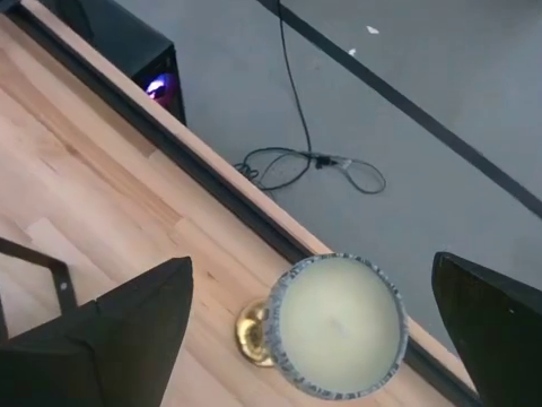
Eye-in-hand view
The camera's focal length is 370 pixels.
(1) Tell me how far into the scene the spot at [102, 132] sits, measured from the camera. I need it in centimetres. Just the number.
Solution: 41.8
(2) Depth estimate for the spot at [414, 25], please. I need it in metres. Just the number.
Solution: 1.682
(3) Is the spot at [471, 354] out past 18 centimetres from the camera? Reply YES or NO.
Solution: NO
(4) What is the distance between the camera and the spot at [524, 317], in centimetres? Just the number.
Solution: 7.0
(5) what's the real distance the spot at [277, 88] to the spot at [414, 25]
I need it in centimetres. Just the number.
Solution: 77.0
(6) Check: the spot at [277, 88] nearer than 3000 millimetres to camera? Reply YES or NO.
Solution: YES
